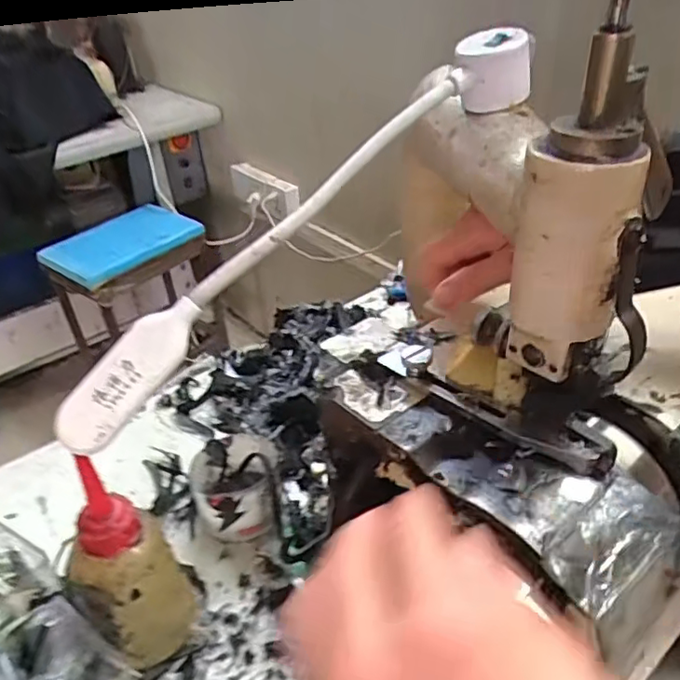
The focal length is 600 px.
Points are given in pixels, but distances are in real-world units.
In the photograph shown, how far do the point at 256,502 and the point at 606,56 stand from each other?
1.135ft

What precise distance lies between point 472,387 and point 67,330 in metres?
1.437

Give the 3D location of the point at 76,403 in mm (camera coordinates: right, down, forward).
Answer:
(-121, 29, 275)

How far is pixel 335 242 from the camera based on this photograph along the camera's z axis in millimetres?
1281

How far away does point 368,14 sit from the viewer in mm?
690

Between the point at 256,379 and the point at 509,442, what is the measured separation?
295 millimetres

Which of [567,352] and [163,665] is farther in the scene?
[163,665]

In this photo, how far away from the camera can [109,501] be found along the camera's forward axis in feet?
1.102

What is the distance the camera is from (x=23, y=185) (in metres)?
1.358

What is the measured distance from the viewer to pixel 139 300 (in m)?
1.603

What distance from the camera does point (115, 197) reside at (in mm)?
1487

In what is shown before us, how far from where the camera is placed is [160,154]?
156.5 cm

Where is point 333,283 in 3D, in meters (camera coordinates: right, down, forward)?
(-0.014, -0.132, 1.408)

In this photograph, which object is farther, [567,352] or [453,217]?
[453,217]

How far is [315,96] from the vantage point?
109.7 cm

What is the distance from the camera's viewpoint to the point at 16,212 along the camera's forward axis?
1.424m

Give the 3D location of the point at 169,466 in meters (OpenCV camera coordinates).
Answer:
(-0.148, 0.109, 0.520)

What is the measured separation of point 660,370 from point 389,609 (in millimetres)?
295

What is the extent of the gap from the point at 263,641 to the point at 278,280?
3.969ft

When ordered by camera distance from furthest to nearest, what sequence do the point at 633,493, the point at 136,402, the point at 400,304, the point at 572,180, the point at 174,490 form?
the point at 400,304, the point at 174,490, the point at 633,493, the point at 136,402, the point at 572,180

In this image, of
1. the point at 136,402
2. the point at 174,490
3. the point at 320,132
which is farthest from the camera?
the point at 320,132

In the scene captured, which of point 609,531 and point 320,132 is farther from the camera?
point 320,132

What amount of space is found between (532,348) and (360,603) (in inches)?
6.94
